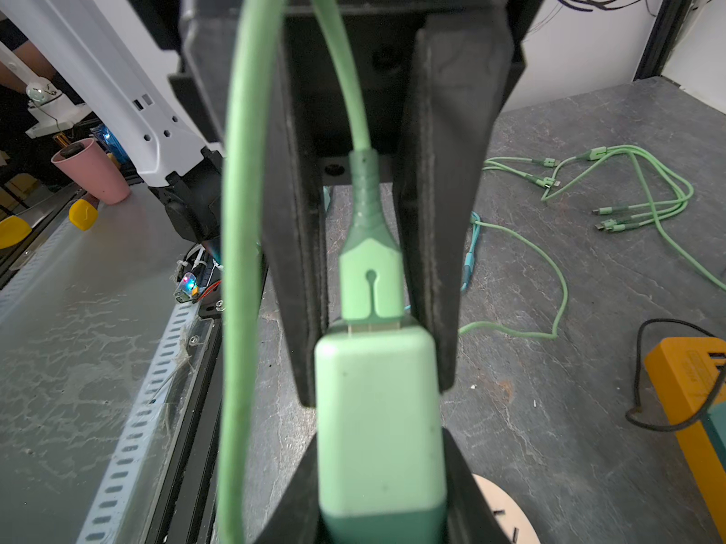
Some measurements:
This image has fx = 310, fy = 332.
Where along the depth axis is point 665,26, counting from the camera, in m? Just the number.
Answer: 0.510
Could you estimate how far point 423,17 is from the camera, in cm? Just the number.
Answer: 6.1
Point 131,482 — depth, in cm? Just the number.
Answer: 31.0
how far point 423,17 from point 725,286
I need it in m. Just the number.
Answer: 0.410
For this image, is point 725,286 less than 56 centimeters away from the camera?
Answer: yes
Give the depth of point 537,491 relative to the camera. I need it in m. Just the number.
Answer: 0.227
